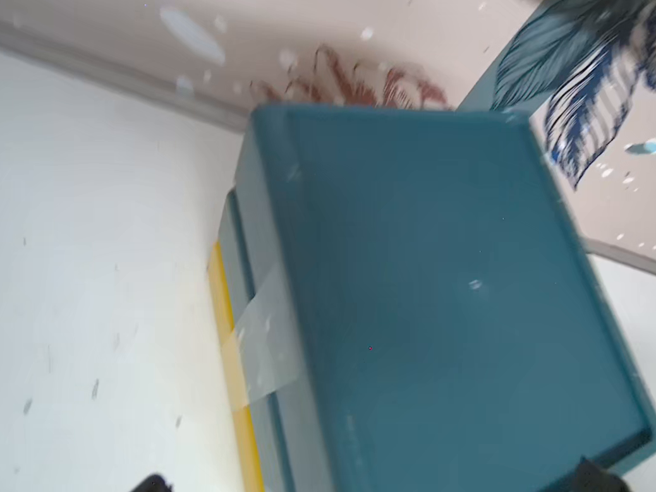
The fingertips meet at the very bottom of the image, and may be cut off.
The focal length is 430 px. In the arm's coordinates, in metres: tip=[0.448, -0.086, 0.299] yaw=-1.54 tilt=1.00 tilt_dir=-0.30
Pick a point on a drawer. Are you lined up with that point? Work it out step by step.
Drawer: pixel (428, 338)
Where the gripper would land if it went straight down: (207, 475)
Gap right in the image ≈ 0.059 m
Gap up in the image ≈ 0.053 m
Image right, in the arm's axes = (cos(yaw), sin(yaw)) = (cos(-1.54), sin(-1.54)) = (0.031, -1.000)
Image up, in the arm's axes = (-sin(yaw), cos(yaw)) = (1.000, 0.031)
Move = gap right × image right + gap up × image up = 0.059 × (0.031, -1.000) + 0.053 × (1.000, 0.031) = (0.055, -0.057) m
New position = tip + move = (0.448, -0.086) + (0.055, -0.057) = (0.503, -0.143) m
Length of the move = √(0.055² + (-0.057)²) = 0.079 m
Lined up (within 0.02 m)? 0.079 ≥ 0.02, so no
